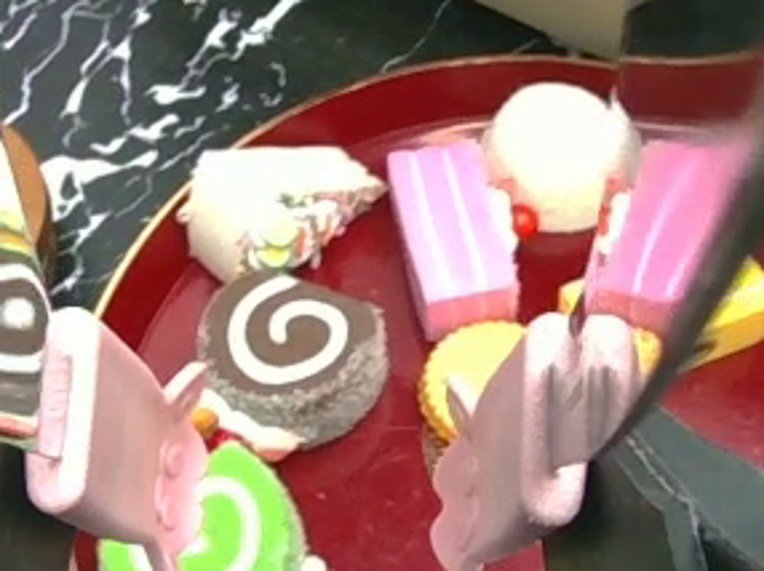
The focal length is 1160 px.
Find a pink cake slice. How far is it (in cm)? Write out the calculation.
Location: (452, 209)
Edge pixels: (405, 249), (509, 225)
Size in pixels = √((509 − 405)² + (249 − 225)²) = 107 px
Physical size ≈ 3.7 cm
Depth = focal length × physical size ÷ size in pixels = 1160 × 3.7 ÷ 107 = 40.1 cm
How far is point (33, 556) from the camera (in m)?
0.12
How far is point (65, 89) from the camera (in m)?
0.49
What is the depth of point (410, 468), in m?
0.38
